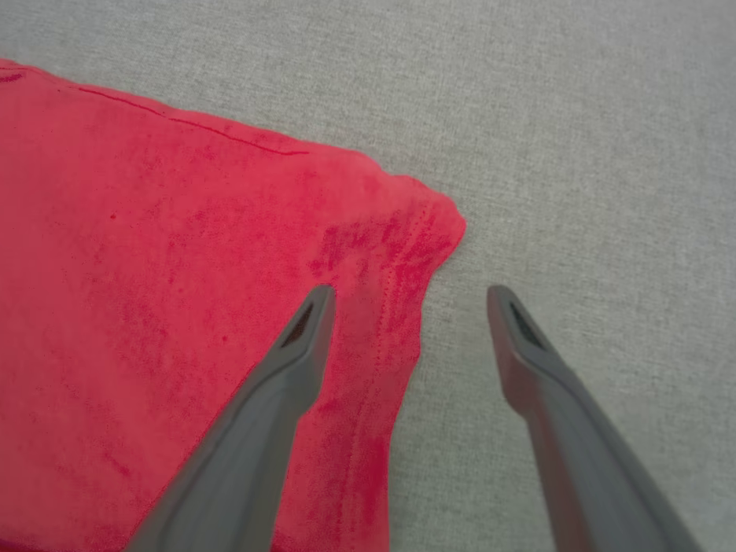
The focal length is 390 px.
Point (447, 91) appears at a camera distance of 18.4cm.
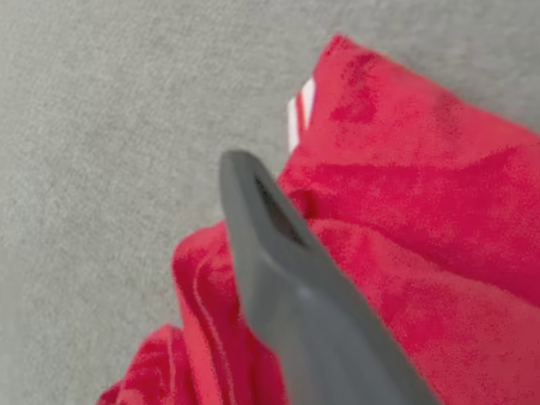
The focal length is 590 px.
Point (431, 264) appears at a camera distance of 16.0cm.
